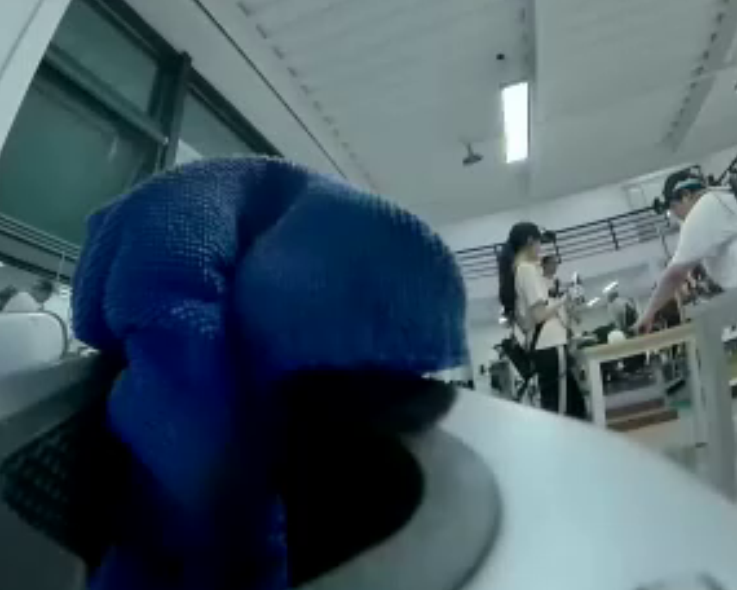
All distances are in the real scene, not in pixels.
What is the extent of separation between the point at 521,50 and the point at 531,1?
0.570 m

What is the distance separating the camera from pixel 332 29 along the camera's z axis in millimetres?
2220

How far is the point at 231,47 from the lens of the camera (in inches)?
77.35

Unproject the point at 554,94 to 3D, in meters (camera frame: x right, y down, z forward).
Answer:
(1.734, -1.593, 3.231)

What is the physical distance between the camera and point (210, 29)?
70.89 inches

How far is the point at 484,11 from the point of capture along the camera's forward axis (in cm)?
226.2

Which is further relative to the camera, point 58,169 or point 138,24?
point 138,24

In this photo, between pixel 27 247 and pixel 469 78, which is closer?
pixel 27 247

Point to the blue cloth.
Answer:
(239, 417)

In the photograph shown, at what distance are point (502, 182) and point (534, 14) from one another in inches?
103.56

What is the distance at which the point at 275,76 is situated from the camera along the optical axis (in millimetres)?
2370

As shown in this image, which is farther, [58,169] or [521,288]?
[521,288]

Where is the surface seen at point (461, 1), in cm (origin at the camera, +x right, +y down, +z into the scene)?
(73.5, -177.1, 214.7)

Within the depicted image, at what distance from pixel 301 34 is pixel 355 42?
39.4cm

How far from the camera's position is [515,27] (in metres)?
2.428

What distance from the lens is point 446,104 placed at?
320.3cm

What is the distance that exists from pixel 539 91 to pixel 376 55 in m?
1.404

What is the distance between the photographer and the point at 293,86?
2621 mm
